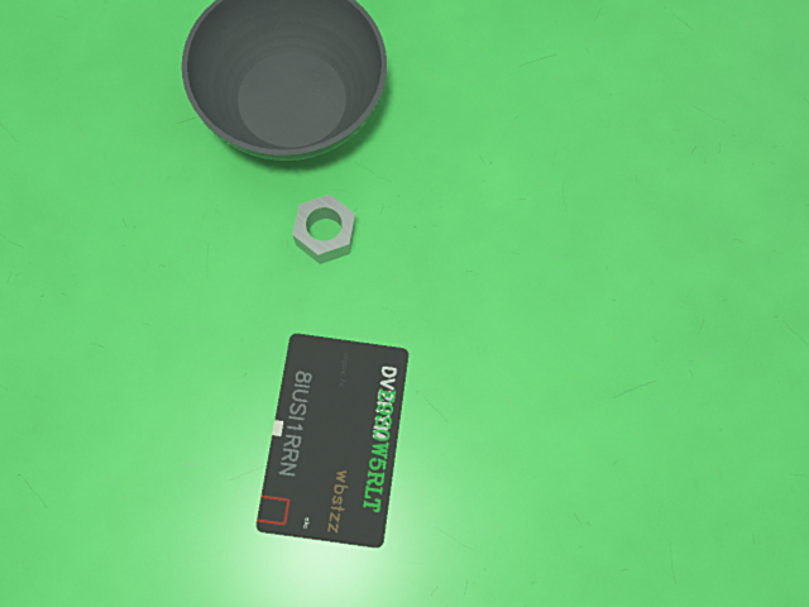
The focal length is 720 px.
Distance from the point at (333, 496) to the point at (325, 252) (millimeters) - 105 millimetres
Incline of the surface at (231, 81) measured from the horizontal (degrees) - 48°
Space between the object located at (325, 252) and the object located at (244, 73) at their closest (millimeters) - 18 millimetres
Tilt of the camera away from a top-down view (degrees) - 16°
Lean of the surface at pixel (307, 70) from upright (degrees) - 90°
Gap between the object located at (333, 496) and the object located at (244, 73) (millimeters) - 77 millimetres
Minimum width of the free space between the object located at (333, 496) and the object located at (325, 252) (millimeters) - 34 millimetres
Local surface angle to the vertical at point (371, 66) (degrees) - 27°
